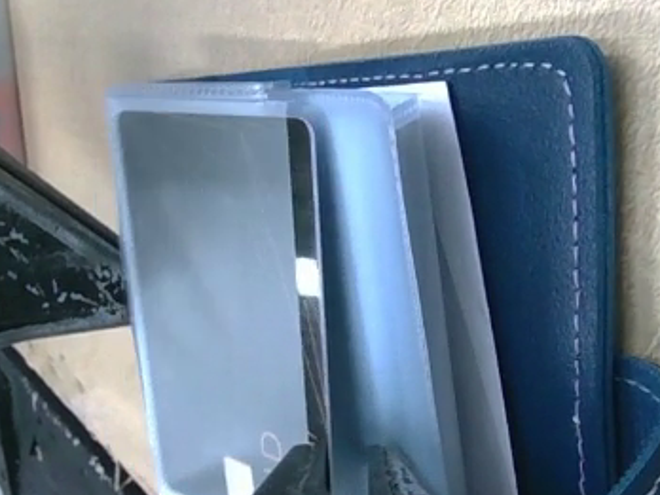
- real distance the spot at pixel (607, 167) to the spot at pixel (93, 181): 19 centimeters.
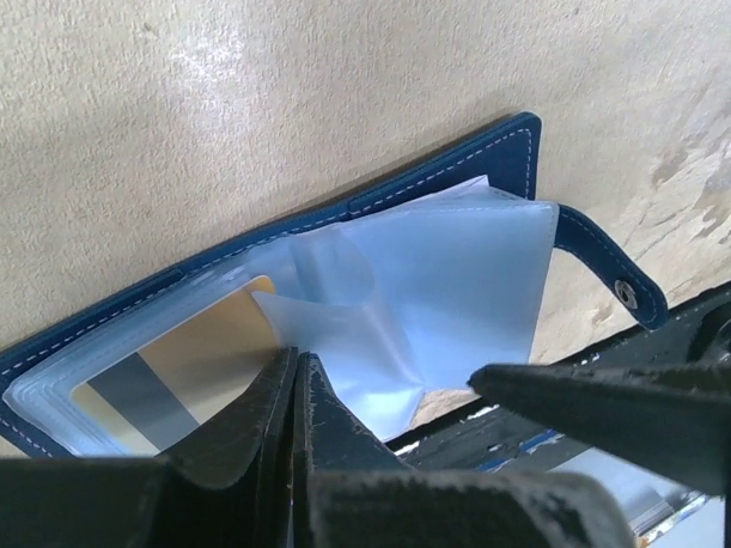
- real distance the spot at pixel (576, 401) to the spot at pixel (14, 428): 14 centimeters.
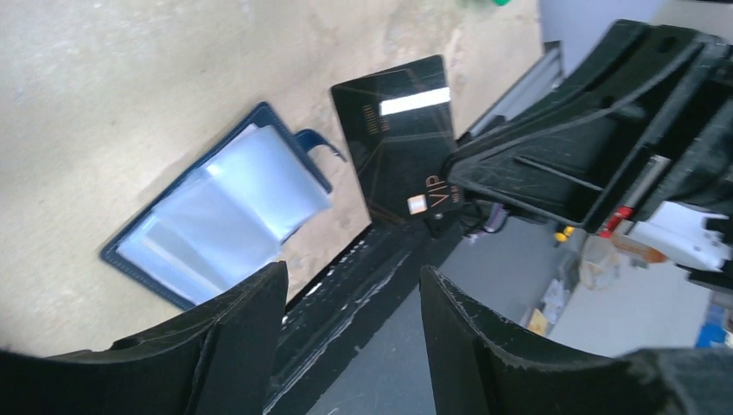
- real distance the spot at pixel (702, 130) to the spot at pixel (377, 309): 34 centimeters.
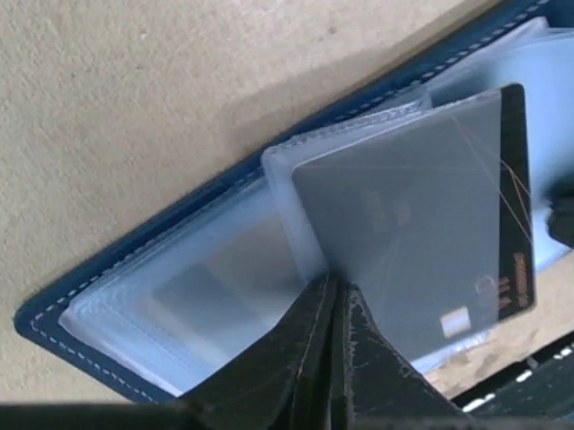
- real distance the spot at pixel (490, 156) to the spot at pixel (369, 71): 4 centimeters.
